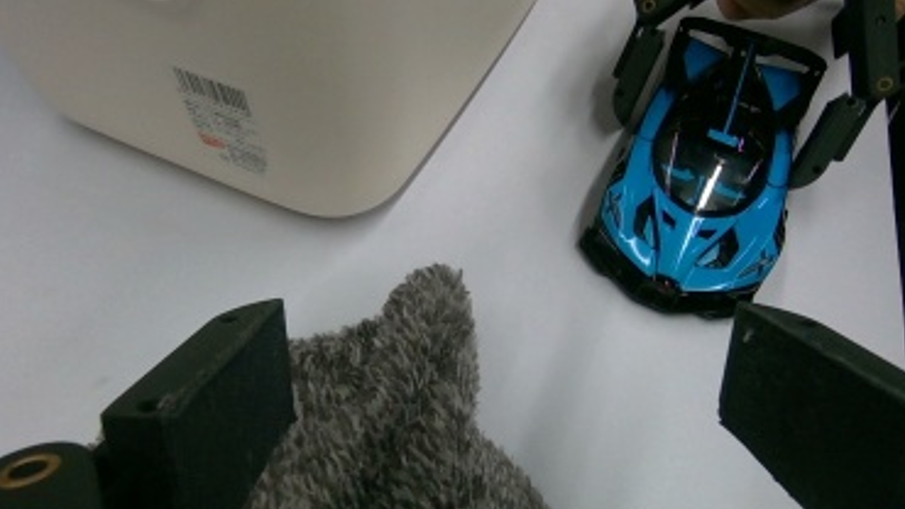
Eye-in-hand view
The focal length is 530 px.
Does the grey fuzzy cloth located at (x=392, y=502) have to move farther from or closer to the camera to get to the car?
farther
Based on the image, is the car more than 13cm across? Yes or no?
No.
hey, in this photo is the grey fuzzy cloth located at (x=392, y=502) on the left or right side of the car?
left
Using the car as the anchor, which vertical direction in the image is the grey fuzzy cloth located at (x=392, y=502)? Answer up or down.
down
